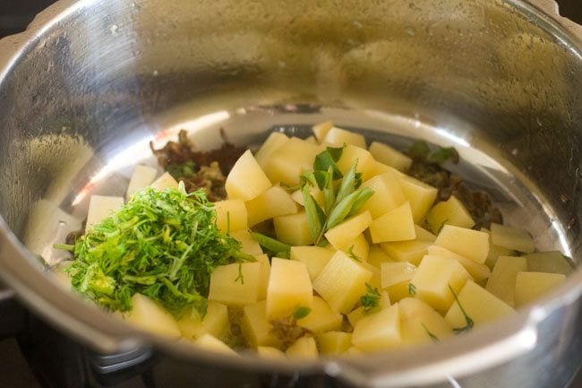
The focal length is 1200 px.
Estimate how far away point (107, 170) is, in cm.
56.8
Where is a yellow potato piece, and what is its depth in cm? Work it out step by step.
Position in the image: (246, 178)
Edges: (239, 198), (252, 153)
Apparent size = sqrt((252 - 239)^2 + (198 - 153)^2) = 47 px
True size: about 2.0 cm
Depth = focal length * true size / apparent size = 1200 * 2.0 / 47 = 51.1 cm
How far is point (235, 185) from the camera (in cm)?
52.2
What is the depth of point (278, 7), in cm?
57.9
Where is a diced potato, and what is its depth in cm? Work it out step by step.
Position in the image: (476, 306)
Edges: (447, 312), (507, 304)
Apparent size = sqrt((507 - 447)^2 + (312 - 304)^2) = 61 px
True size: about 2.4 cm
Depth = focal length * true size / apparent size = 1200 * 2.4 / 61 = 47.2 cm
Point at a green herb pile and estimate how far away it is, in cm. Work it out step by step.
Position in the image: (154, 252)
Edges: (70, 273), (229, 236)
Apparent size = sqrt((229 - 70)^2 + (273 - 236)^2) = 163 px
True size: about 6.6 cm
Depth = focal length * true size / apparent size = 1200 * 6.6 / 163 = 48.6 cm
